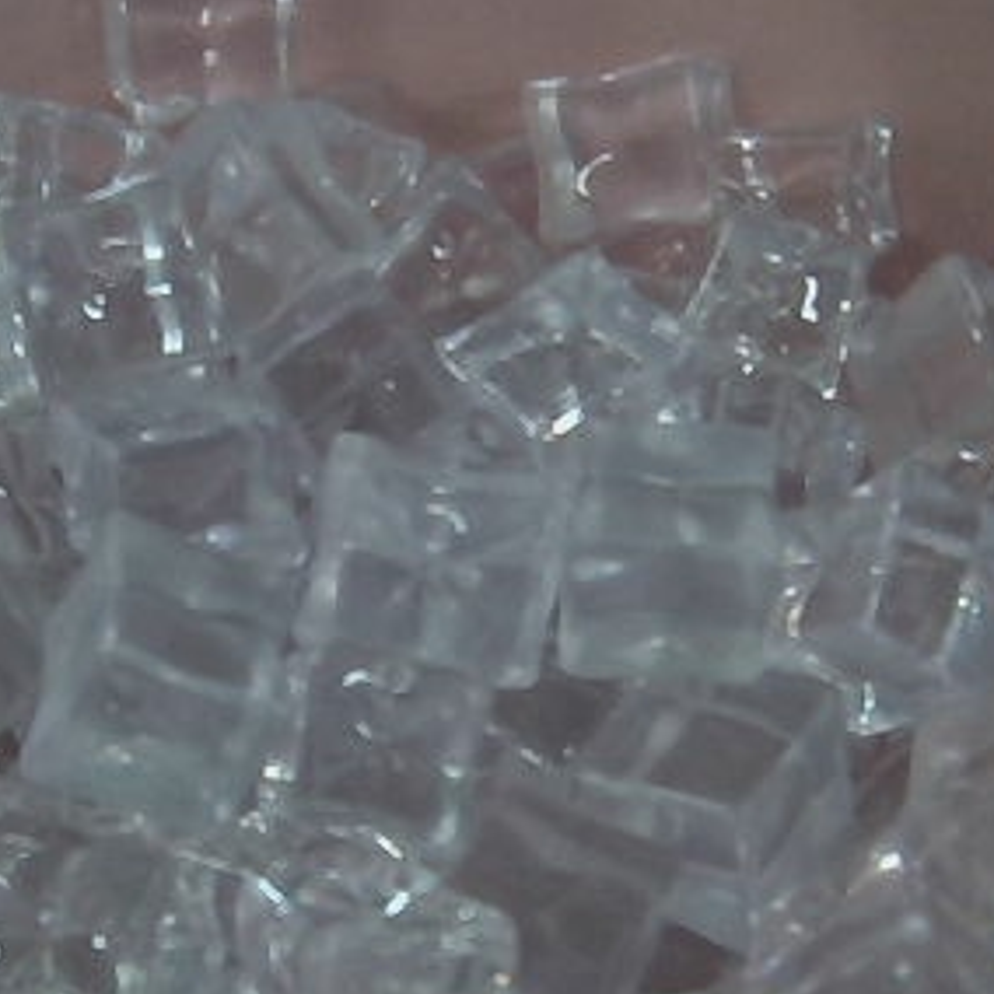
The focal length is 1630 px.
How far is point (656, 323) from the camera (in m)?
0.199
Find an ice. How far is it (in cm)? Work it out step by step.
Position in the image: (201, 12)
Opposite edges: (103, 36), (295, 21)
Span in the image = sqrt((295 - 103)**2 + (36 - 21)**2) = 193 px
Actual span ~ 2.6 cm
Depth = focal length * actual span / span in the image = 1630 * 2.6 / 193 = 22.0 cm
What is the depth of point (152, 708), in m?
0.163
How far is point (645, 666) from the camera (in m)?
0.171
